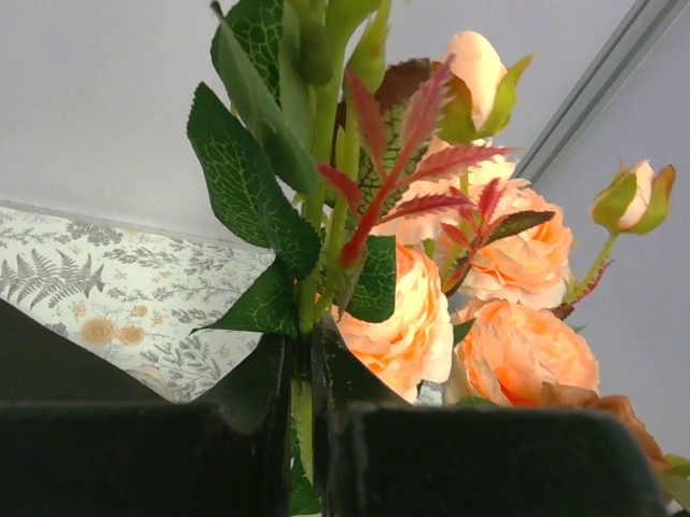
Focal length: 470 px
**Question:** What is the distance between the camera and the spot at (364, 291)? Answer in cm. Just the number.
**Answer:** 12.5

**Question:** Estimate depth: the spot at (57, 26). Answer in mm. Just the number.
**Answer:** 474

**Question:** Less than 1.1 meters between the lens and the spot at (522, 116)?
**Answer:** Yes

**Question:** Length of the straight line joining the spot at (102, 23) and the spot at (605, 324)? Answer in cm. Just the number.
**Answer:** 61.6

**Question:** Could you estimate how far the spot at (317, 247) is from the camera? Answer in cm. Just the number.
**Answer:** 10.6

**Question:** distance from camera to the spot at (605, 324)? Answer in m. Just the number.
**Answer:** 0.503

